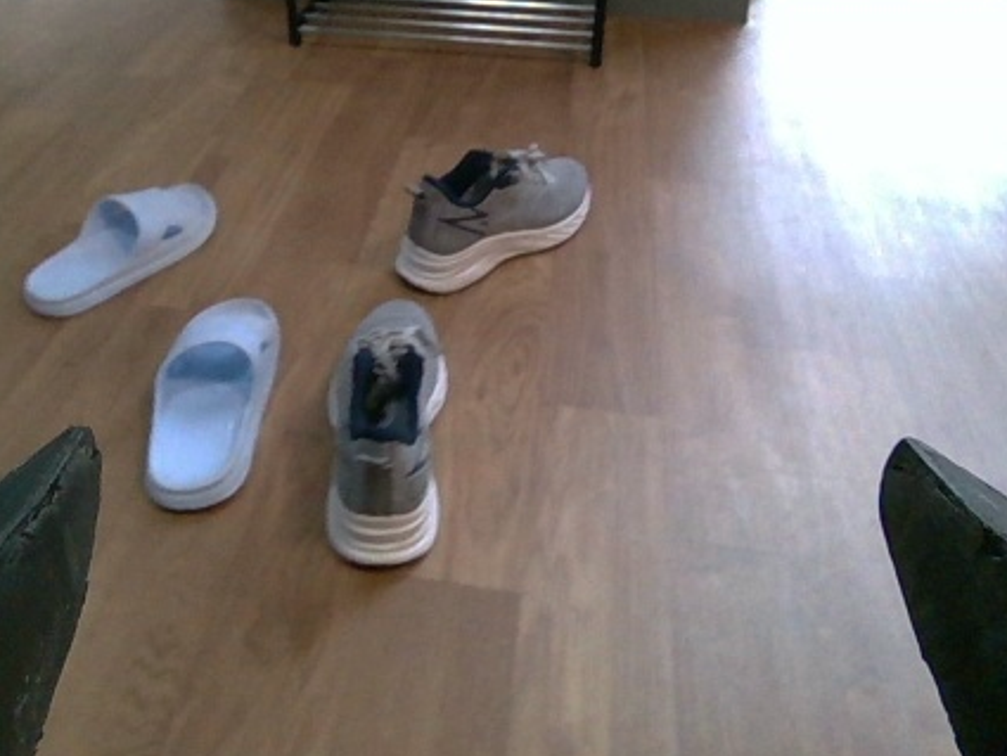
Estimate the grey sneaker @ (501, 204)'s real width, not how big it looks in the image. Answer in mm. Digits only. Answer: 112
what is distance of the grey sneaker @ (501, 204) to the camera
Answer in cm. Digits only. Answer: 98
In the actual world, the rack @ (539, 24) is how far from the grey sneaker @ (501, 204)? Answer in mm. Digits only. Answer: 725
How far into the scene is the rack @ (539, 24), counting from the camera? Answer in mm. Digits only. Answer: 1608
